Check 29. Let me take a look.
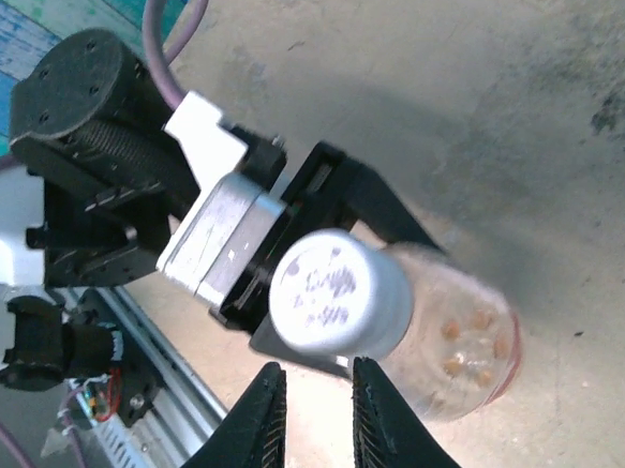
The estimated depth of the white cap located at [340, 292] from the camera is 3.7 inches.
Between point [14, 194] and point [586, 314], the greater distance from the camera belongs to point [586, 314].
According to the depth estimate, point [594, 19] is 13.1 inches from the camera.
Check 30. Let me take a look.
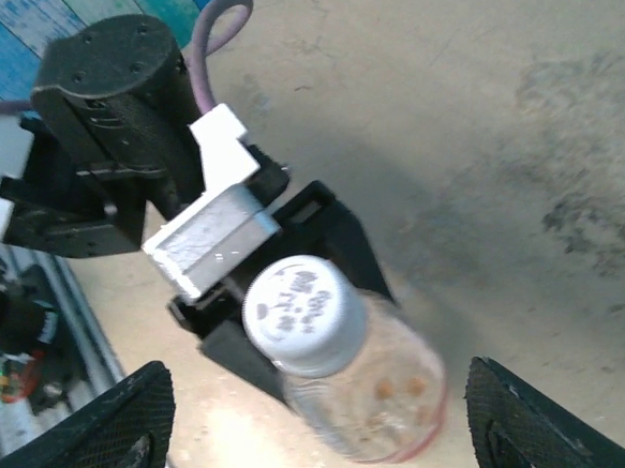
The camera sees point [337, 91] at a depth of 20.0 inches.
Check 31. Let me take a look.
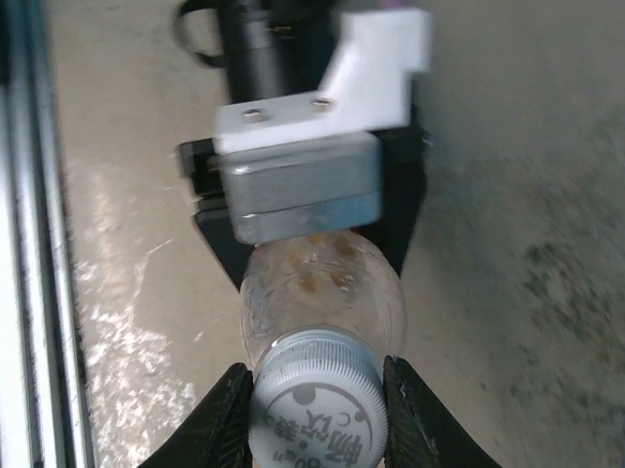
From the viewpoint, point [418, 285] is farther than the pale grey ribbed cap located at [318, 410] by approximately 10.7 inches.
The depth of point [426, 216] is 14.5 inches.
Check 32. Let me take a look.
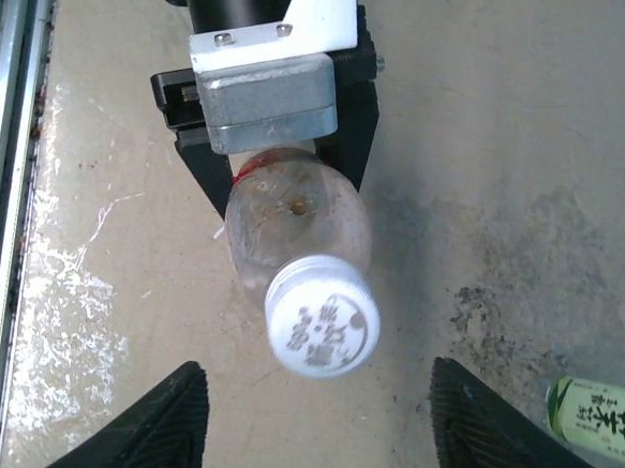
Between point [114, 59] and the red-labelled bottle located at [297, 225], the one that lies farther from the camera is point [114, 59].
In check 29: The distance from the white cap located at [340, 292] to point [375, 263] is 0.4 inches.
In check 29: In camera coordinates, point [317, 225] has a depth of 7.4 inches.
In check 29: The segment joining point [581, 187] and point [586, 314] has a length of 3.6 inches.
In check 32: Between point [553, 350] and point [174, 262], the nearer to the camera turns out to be point [174, 262].
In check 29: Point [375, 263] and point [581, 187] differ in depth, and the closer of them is point [375, 263].
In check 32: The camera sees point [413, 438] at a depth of 14.9 inches.
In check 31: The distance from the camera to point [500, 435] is 13.2 inches.
